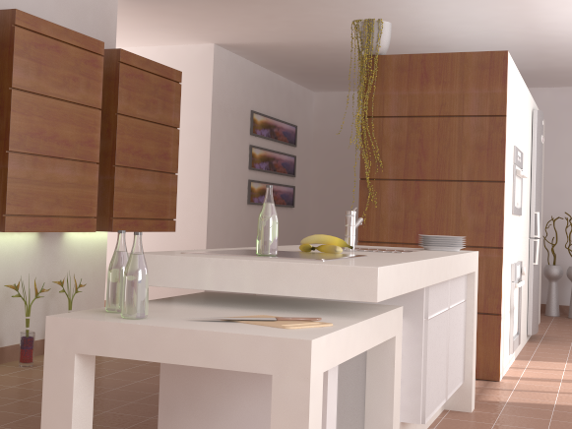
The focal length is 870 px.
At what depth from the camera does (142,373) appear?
16.6 feet

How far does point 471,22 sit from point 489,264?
2.28m

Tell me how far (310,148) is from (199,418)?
26.6 feet

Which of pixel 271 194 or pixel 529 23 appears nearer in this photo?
pixel 271 194

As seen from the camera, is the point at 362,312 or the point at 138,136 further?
the point at 138,136

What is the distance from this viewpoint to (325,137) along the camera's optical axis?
10643mm

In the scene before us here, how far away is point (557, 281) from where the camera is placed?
383 inches

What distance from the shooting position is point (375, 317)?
263 cm

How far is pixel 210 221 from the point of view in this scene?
7.93 m

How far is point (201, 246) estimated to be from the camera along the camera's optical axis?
7880mm

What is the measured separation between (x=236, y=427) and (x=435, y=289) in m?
1.26

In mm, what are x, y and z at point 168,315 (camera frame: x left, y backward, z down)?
(326, -2429, 280)

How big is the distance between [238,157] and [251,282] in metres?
5.95

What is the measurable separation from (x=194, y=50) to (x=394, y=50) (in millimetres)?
1827

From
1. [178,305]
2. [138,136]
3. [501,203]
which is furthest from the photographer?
[138,136]

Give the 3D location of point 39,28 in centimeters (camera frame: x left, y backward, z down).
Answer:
(138, -480, -104)

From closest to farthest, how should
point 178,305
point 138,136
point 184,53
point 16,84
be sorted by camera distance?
point 178,305
point 16,84
point 138,136
point 184,53

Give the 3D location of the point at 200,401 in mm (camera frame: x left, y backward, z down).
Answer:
(260, -2662, 568)

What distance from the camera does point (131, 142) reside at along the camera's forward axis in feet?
19.0

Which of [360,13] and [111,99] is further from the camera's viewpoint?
[360,13]

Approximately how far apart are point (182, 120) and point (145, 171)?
6.73 feet

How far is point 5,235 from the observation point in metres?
5.17

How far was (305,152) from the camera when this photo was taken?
10440 millimetres
